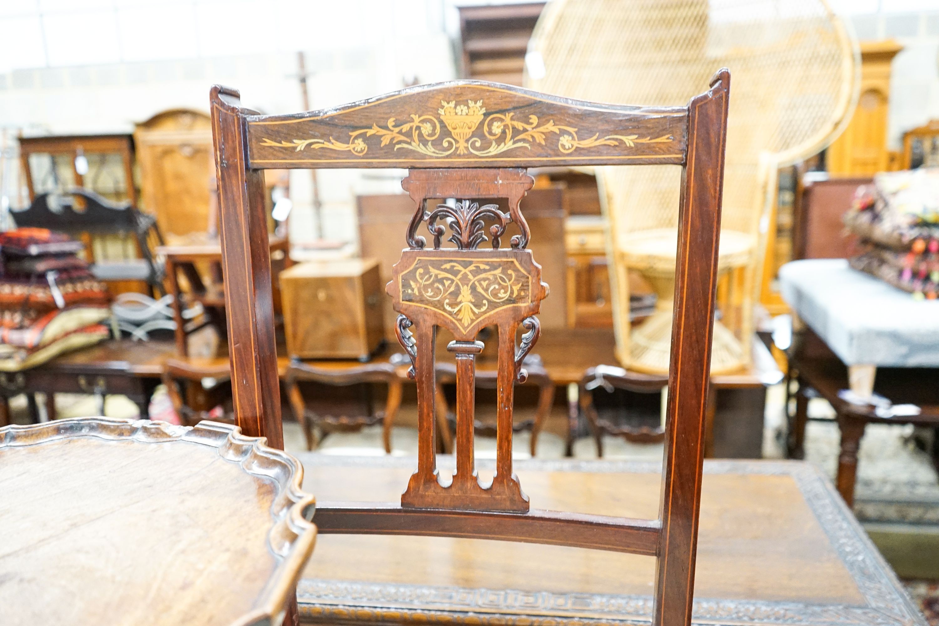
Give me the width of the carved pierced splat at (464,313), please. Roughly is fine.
Best guess: 13 centimetres.
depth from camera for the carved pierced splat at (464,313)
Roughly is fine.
About 74 centimetres.
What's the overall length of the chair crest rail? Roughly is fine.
It comes to about 38 centimetres.
